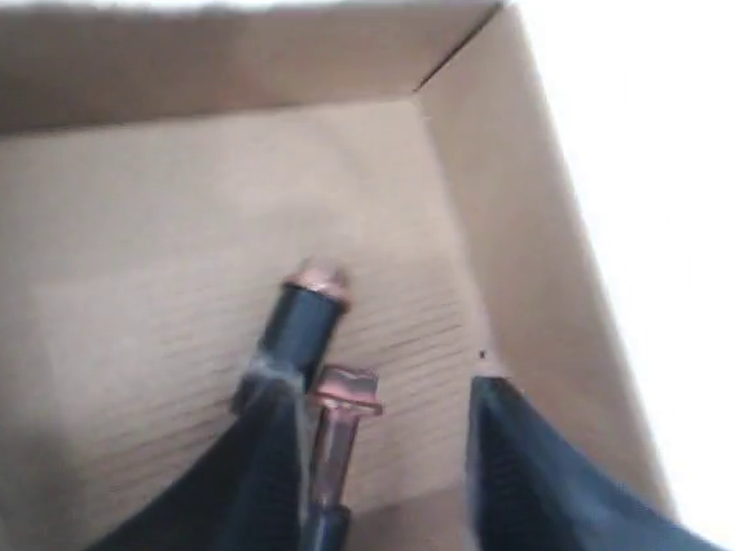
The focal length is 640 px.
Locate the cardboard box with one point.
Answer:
(509, 197)

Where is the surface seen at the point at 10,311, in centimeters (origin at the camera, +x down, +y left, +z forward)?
(0.9, 9.1, 16.7)

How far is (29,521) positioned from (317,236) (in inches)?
4.29

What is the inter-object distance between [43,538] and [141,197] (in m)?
0.09

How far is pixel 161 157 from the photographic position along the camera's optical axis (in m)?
0.19

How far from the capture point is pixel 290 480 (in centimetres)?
10.6

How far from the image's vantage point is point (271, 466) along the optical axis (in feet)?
0.30

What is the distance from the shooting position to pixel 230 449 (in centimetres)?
9.1

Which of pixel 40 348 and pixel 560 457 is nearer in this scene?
pixel 560 457

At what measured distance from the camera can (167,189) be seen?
0.19m

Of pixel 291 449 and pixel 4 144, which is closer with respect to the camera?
pixel 291 449

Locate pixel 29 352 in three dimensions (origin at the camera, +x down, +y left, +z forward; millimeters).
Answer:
(20, 86, 167)

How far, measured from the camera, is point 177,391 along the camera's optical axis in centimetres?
18.1

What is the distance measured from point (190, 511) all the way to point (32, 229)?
0.408 feet

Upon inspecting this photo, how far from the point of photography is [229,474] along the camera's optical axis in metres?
0.09

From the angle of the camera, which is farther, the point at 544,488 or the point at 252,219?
the point at 252,219

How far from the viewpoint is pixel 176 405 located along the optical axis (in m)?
0.18

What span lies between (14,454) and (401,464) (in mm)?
107
